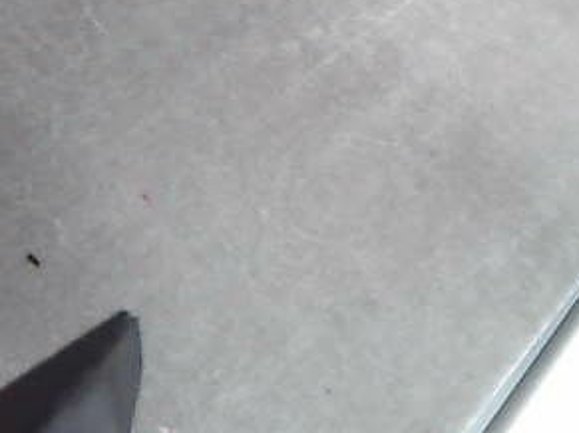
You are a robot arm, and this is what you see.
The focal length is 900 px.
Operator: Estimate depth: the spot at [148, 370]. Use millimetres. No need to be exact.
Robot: 320 mm
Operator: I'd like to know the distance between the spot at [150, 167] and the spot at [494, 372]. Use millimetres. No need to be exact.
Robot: 157 mm
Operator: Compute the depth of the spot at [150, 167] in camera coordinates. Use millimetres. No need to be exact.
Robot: 340 mm
